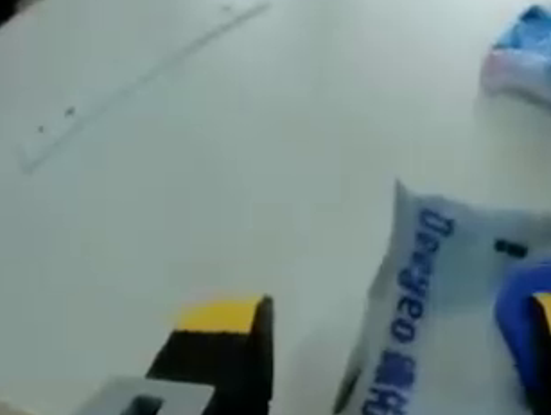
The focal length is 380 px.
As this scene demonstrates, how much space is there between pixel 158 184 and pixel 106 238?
47 mm

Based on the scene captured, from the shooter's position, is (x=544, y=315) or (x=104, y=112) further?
(x=104, y=112)

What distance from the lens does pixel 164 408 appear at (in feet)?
0.24

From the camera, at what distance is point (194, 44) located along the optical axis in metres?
0.33

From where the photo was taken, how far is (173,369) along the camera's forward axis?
8.8 centimetres

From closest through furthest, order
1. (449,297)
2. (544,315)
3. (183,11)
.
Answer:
1. (544,315)
2. (449,297)
3. (183,11)

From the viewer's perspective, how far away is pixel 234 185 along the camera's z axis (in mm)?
214

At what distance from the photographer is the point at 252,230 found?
194mm

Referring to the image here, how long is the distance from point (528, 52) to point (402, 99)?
0.307 feet

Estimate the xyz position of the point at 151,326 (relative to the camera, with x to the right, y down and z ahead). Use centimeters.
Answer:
(-6.3, 5.8, 17.4)

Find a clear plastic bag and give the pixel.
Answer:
[440,335]

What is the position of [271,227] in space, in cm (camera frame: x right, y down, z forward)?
(-0.2, 1.0, 19.3)

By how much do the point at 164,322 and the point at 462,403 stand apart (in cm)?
13.2

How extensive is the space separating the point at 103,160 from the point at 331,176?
16.3cm

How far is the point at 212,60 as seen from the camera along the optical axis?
303mm

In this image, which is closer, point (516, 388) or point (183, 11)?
point (516, 388)

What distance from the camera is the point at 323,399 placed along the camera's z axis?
0.452 feet

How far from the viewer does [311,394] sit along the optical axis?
141 millimetres
